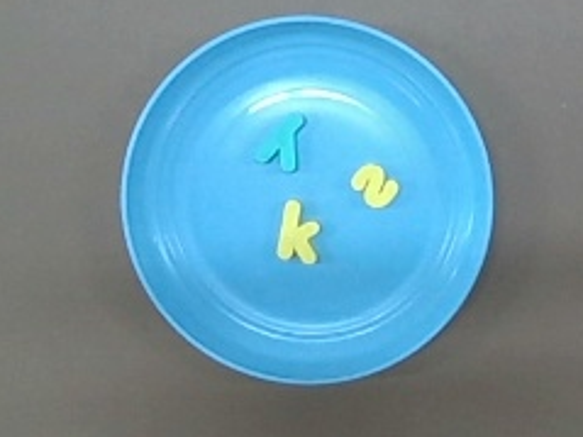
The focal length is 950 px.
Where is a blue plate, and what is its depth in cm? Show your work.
Pixel: (308, 184)
Endpoints: (120, 200), (491, 200)
Apparent size = 491 - 120 = 371 px
Actual size ~ 19.7 cm
Depth = focal length * actual size / apparent size = 950 * 19.7 / 371 = 50.4 cm
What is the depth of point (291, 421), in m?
0.540
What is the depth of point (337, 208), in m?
0.521
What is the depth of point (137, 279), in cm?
53.2
